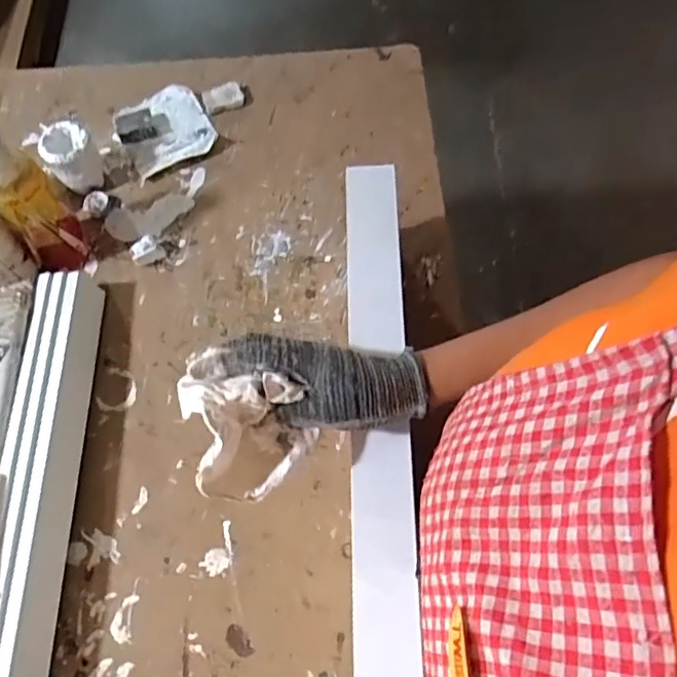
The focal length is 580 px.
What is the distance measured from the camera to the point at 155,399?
0.660 meters

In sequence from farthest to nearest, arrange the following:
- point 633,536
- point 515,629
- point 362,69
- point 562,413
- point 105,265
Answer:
point 362,69 > point 105,265 > point 562,413 > point 515,629 > point 633,536

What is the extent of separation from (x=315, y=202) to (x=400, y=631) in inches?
21.13

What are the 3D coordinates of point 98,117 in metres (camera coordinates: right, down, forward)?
(-0.345, -0.315, 0.845)

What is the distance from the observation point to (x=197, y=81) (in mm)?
889

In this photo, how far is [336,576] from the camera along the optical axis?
1.848 ft

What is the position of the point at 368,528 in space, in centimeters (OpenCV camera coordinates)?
(2.4, 15.3, 45.8)

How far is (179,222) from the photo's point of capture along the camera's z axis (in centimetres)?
77.1

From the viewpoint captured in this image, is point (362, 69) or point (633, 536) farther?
point (362, 69)

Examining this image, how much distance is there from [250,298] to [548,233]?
145.9 cm

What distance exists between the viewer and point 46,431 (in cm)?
61.0

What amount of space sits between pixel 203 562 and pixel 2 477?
0.221 m

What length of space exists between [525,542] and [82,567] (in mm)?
505

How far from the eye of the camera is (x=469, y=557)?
25.2 cm

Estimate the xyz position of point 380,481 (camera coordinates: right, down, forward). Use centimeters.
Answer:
(3.4, 11.7, 46.8)

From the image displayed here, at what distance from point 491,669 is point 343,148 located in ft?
2.351

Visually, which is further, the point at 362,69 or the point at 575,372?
the point at 362,69

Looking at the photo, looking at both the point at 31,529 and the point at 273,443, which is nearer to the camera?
the point at 273,443

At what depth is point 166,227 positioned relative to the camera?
2.529 feet

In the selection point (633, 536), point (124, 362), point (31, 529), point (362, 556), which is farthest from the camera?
point (124, 362)

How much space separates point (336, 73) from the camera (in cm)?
86.8

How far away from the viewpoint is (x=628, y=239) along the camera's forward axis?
188.8cm

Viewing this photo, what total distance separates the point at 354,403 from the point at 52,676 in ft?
1.348
